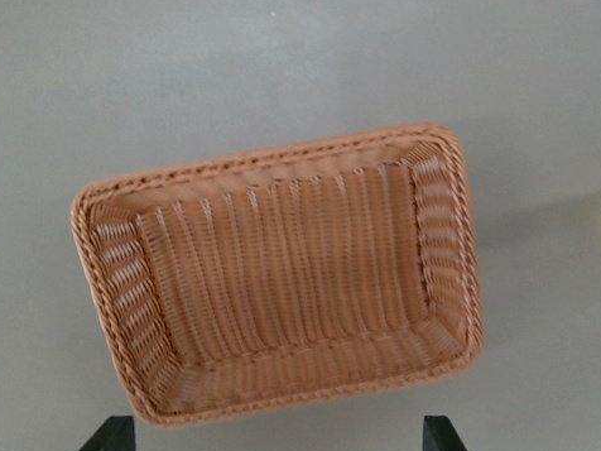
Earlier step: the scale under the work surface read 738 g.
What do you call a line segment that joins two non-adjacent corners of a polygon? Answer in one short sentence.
It is called a diagonal.
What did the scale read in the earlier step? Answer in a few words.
738 g
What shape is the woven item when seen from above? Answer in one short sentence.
It is a rectangle with rounded corners.
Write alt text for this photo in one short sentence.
A woven basket sits on a plain grey surface, viewed from above by a gripper camera.
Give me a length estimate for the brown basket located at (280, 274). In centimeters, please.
34.1
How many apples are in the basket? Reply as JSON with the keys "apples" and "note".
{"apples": 0, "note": "The basket is empty."}
